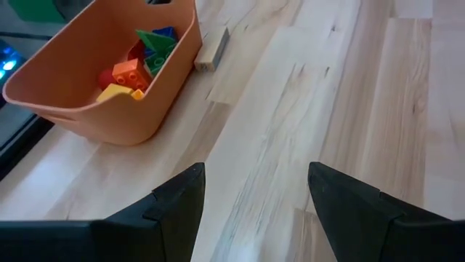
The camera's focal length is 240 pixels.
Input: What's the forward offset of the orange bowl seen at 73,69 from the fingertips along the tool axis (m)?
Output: 0.195
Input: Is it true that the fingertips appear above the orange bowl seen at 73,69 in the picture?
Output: no
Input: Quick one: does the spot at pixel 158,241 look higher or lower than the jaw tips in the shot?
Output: lower
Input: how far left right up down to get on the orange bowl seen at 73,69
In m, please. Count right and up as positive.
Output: -0.207, 0.031
